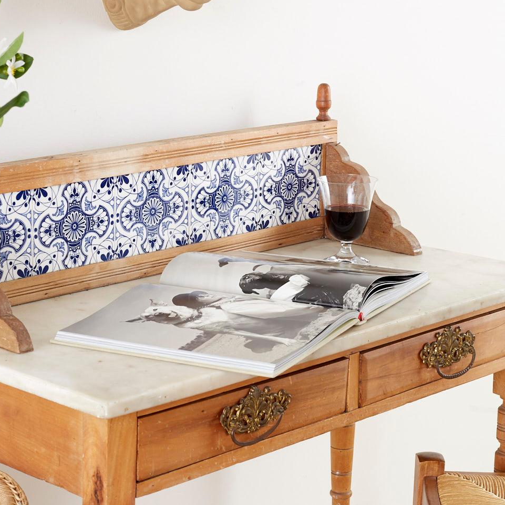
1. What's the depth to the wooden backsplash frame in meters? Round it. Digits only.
2.5
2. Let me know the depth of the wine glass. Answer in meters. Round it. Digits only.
2.5
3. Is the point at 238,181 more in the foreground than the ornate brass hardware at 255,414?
No
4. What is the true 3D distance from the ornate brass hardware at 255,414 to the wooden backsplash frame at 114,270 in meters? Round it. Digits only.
0.5
